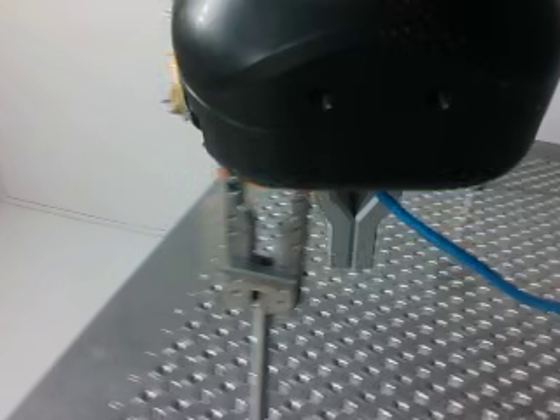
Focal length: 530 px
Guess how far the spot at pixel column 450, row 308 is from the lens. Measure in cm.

38.1 centimetres

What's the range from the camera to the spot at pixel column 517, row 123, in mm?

84 millimetres

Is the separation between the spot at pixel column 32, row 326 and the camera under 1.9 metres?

yes

